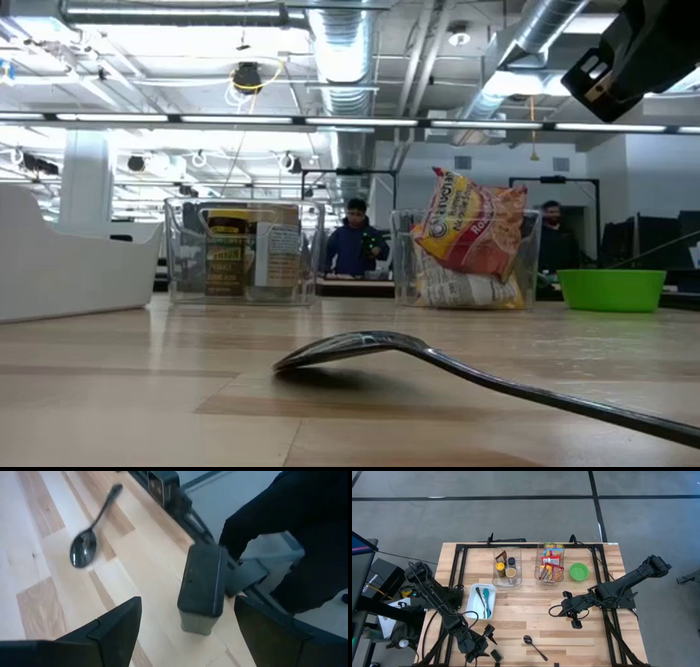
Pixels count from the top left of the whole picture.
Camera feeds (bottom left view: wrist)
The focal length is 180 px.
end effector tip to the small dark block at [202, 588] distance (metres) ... 0.016
